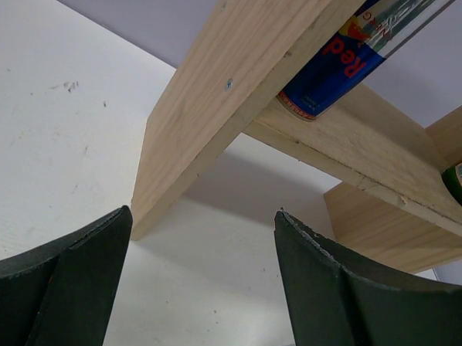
[request] Left or right: which way must the jaws travel to line up with the green bottle?
[reply] Right
[request] Which way should the end effector shift to line up with the can at 387,20, left or right?
[reply] Right
[request] How far must the jaws travel forward to reach the level of the green bottle?
[reply] 15.7 cm
[request] How far does the hand have to reach forward to get level with the can at 387,20?
[reply] 11.1 cm
